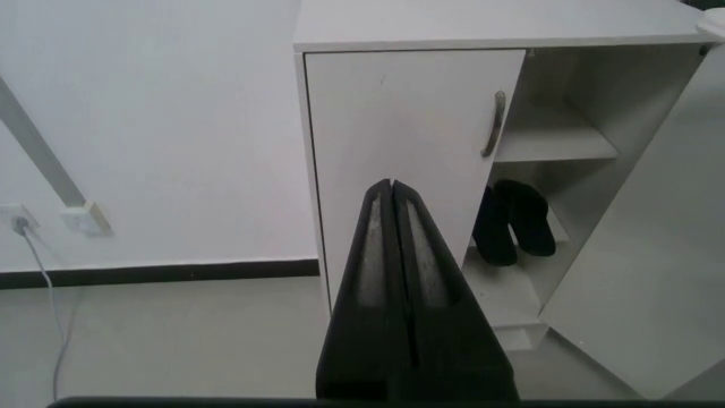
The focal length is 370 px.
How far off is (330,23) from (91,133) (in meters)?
0.58

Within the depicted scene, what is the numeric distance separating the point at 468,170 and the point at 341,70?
0.701ft

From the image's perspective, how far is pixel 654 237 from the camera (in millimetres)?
551

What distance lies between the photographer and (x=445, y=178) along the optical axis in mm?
492

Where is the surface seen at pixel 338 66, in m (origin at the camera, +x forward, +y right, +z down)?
(0.373, -0.024, -0.141)

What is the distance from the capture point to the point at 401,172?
477 mm

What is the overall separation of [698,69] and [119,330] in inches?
47.47

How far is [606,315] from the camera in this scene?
67.5cm

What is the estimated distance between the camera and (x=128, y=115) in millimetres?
688

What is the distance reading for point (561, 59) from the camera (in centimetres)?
67.2

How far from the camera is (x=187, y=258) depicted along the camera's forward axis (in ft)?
3.18

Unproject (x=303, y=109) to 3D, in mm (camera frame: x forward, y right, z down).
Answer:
(398, -63, -105)

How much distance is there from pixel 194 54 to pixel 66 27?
0.19 metres

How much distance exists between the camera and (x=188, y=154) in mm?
752

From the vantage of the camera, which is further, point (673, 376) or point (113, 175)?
point (113, 175)

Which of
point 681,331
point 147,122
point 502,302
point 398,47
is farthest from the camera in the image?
point 502,302

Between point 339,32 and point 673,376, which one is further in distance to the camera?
point 673,376

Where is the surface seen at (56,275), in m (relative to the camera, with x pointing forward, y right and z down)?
(0.977, -0.809, 0.181)

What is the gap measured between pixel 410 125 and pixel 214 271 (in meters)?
0.77

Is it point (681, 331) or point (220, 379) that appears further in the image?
point (220, 379)

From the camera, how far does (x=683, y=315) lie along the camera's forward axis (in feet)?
1.87

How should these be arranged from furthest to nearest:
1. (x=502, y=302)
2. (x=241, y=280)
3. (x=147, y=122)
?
(x=241, y=280) → (x=502, y=302) → (x=147, y=122)

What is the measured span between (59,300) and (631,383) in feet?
4.41
